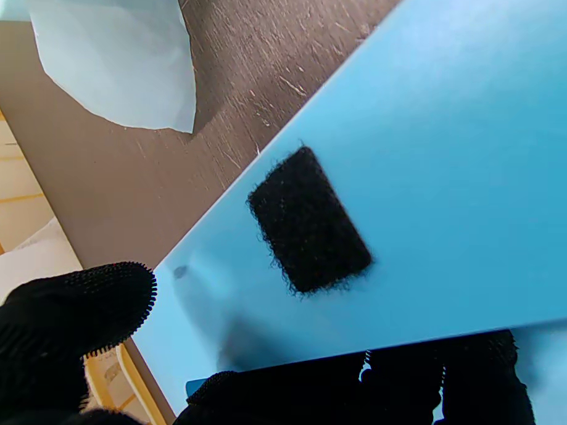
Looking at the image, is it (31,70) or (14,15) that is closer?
(14,15)

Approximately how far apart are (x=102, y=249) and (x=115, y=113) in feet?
0.694

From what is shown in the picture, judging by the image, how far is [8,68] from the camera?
0.331m

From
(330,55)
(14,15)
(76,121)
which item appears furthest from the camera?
(76,121)

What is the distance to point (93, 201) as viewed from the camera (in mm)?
299

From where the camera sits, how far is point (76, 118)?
0.862 ft

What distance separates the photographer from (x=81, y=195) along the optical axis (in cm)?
31.6

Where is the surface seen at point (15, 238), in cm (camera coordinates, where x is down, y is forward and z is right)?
(2.9, 36.6, -29.5)

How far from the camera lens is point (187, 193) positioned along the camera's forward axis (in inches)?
7.67

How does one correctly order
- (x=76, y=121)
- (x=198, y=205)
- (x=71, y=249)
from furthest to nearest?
(x=71, y=249) > (x=76, y=121) > (x=198, y=205)

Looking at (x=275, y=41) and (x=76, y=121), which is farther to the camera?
(x=76, y=121)

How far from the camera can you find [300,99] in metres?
0.126

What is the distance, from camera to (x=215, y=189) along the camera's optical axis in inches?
6.98

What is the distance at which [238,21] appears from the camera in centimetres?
13.4

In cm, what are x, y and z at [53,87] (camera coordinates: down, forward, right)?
(-9.9, 27.2, -18.3)

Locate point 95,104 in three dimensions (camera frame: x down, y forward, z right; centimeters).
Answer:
(-4.7, 14.9, -8.2)

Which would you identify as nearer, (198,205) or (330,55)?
(330,55)

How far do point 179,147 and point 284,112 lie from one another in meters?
0.077

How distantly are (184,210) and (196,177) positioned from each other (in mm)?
28

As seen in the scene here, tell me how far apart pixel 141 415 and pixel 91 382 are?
0.070 meters

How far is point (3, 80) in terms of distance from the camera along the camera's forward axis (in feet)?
1.166

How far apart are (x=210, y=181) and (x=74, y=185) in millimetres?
212

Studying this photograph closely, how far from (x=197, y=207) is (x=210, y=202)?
0.046 ft
